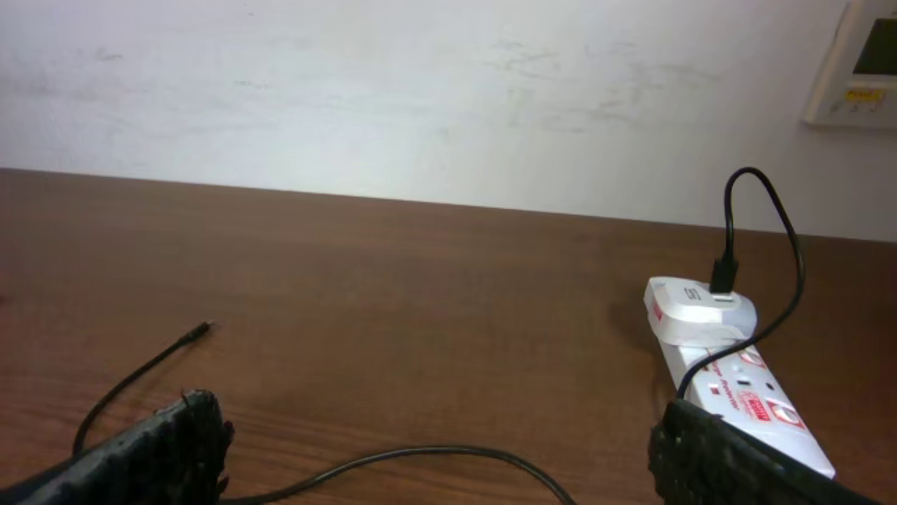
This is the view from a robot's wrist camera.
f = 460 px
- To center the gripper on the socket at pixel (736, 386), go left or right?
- right
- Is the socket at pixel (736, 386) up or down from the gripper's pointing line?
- down
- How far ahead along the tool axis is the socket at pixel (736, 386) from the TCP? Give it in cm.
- 17.0cm
